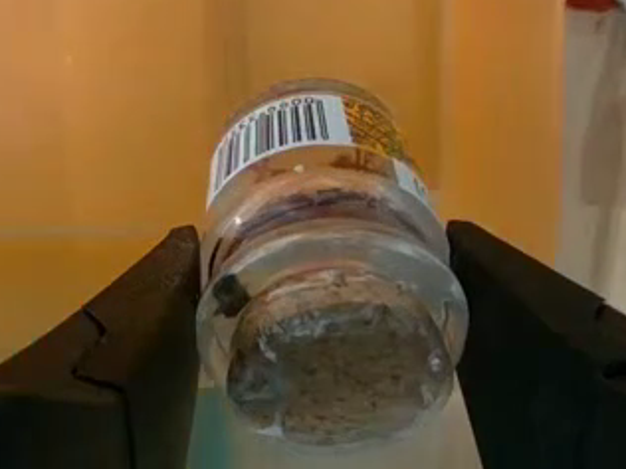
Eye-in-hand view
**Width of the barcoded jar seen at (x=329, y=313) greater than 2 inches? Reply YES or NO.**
NO

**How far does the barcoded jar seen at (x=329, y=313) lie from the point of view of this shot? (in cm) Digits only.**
7.9

